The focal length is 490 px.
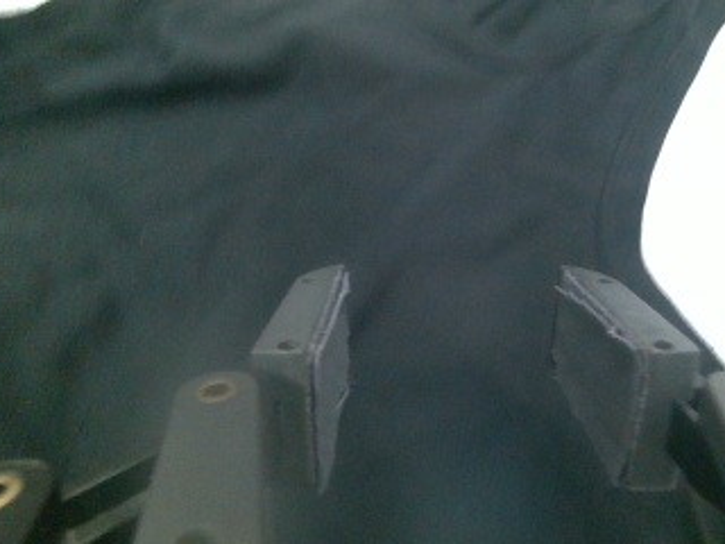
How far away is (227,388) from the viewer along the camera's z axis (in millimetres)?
68

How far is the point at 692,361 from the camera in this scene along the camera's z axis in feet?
0.212

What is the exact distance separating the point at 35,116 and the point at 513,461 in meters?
0.235

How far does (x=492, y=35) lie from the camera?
8.52 inches

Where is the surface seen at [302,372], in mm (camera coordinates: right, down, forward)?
(-8, 14, 71)

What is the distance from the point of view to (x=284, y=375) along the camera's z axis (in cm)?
7.1

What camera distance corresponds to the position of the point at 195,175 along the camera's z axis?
0.201 m

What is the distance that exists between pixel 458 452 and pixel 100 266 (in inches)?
5.57

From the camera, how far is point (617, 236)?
0.170 metres

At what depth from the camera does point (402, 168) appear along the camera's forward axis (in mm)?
189

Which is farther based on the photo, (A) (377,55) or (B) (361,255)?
(A) (377,55)

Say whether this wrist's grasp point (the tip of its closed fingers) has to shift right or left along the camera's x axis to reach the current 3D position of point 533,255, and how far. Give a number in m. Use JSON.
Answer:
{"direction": "right", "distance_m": 0.042}

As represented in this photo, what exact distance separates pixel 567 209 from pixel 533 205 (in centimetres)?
1.3

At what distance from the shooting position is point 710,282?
0.532 ft

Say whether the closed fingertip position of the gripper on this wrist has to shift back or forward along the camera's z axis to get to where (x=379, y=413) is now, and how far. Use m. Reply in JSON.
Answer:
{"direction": "forward", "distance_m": 0.040}

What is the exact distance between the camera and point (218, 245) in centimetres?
18.8

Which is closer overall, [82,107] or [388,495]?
[388,495]

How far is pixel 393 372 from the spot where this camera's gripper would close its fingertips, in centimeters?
5.4

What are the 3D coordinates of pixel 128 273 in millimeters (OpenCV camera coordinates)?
(-84, 0, 185)

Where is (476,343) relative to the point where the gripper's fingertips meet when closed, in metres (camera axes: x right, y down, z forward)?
(0.019, 0.015, 0.049)

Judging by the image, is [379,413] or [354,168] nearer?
[379,413]

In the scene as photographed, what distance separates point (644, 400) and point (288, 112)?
18.1 centimetres

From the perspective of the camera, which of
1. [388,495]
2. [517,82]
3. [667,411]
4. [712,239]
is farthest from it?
[517,82]

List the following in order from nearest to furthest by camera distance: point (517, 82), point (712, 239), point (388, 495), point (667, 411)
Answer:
point (667, 411) < point (388, 495) < point (712, 239) < point (517, 82)

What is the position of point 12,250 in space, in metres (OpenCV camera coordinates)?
(-0.126, -0.008, 0.189)

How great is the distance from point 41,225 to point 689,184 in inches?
9.69

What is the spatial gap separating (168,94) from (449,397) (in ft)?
0.570
